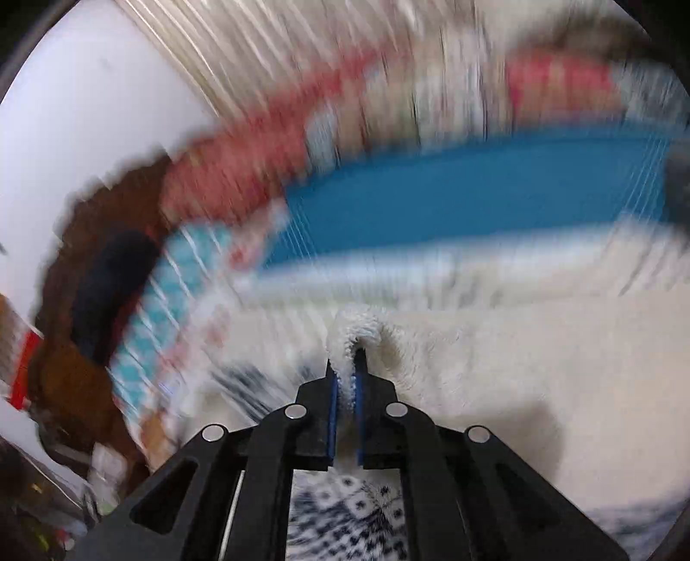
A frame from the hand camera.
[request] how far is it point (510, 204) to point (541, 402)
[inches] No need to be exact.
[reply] about 8 in
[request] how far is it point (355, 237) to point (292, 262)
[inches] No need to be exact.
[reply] about 4 in
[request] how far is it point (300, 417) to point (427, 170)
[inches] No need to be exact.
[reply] about 14 in
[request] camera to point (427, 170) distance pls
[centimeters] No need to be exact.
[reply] about 34 cm
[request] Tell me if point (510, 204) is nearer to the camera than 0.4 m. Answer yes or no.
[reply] yes
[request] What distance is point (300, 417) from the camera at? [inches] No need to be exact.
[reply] about 3 in
